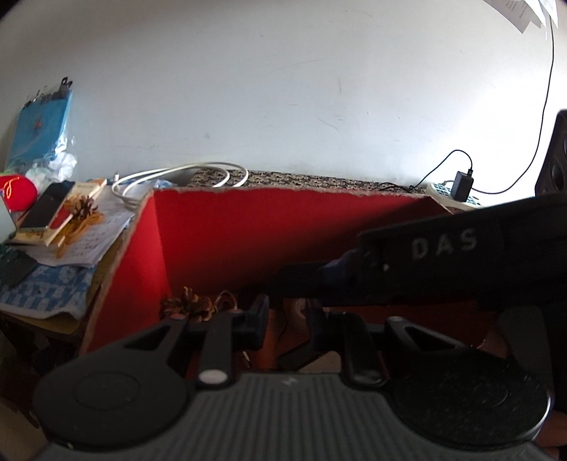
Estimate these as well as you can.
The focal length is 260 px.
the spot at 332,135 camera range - 58.7 cm
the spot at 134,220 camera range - 15.7 cm
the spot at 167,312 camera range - 20.2 cm
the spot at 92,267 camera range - 28.0 cm
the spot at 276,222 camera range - 24.1 cm
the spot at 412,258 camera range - 7.3 cm
